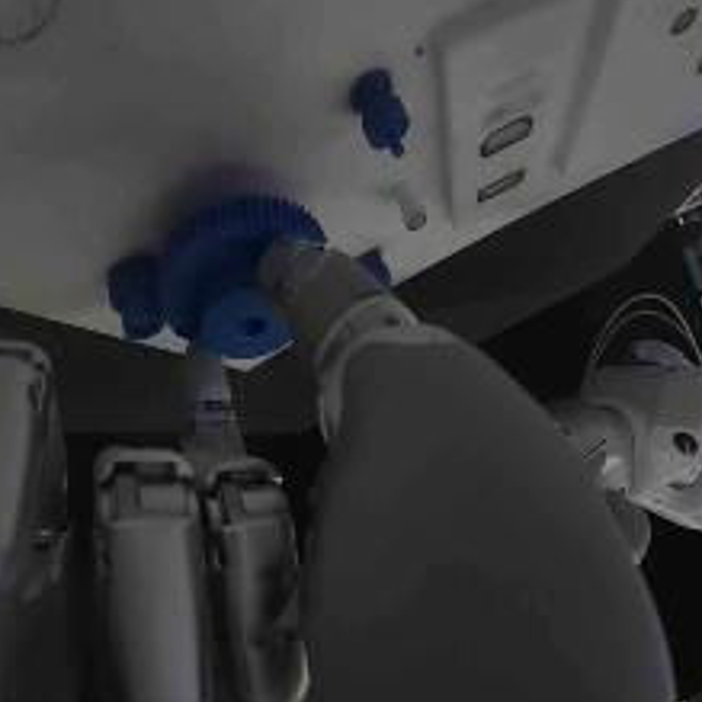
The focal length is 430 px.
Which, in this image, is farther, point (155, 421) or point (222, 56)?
point (155, 421)

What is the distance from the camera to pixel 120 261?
0.459 feet

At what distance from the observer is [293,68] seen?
108mm

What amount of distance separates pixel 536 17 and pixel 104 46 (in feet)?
0.392

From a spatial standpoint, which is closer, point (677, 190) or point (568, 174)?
point (568, 174)

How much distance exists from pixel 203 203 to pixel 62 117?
2.27 inches

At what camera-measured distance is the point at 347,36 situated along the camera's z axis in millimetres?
107

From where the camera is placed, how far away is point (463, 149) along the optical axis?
0.162m

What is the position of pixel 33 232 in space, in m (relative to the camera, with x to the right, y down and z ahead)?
(-0.095, -0.031, 0.107)

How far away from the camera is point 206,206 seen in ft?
0.460

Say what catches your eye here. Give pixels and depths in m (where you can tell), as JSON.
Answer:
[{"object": "gear", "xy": [222, 270]}, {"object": "small blue peg", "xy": [379, 107], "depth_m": 0.121}]

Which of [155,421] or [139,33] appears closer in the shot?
[139,33]

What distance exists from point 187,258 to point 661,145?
0.973 ft

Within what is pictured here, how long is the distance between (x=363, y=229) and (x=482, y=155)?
0.062m

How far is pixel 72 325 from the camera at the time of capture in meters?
0.162

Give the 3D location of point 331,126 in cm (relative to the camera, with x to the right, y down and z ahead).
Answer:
(-0.5, -5.9, 13.5)

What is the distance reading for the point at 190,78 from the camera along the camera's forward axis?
9.6cm

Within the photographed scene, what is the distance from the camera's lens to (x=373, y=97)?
0.122 metres
